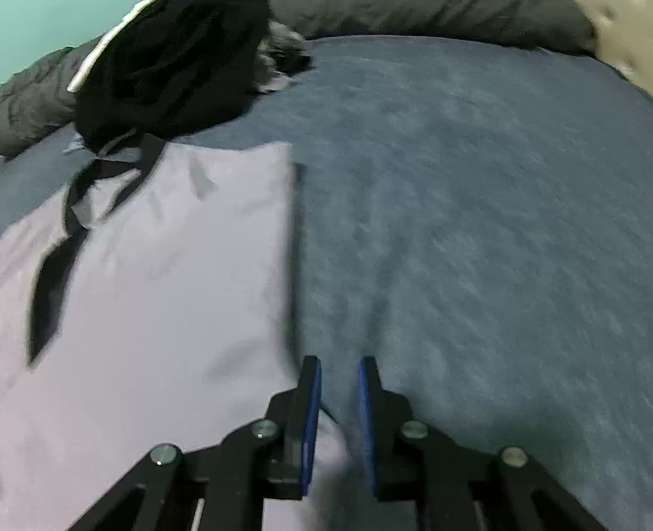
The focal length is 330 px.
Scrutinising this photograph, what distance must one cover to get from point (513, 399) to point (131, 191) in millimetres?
389

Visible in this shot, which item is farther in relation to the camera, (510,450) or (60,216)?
(60,216)

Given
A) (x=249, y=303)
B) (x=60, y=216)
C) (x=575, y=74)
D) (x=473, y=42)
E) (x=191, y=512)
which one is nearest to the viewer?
(x=191, y=512)

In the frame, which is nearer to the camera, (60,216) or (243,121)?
(60,216)

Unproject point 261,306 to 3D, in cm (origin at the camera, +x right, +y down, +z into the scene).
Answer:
(-4.1, 2.6, 20.0)

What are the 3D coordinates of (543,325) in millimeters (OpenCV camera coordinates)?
(146, 39, 183)

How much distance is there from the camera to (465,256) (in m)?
0.23

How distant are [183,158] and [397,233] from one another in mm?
233

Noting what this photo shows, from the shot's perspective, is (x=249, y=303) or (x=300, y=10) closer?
(x=249, y=303)

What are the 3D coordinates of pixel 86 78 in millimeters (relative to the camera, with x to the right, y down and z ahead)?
(-437, -342, 396)

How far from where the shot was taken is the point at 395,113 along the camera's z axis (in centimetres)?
35.9

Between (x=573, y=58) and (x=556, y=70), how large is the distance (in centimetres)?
20.4

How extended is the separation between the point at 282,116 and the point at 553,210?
0.34m

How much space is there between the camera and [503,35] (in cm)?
47.6

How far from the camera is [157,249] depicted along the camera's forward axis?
0.759ft

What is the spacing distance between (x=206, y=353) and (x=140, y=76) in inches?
19.49

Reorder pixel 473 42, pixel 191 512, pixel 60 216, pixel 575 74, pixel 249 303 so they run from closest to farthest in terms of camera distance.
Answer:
pixel 191 512
pixel 249 303
pixel 60 216
pixel 575 74
pixel 473 42

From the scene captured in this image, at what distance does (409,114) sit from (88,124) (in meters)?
0.52

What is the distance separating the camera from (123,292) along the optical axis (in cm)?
21.2

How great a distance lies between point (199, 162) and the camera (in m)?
0.30

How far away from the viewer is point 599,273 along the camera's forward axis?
0.616ft

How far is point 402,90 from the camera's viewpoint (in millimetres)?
391

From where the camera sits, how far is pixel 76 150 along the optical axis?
44.4cm
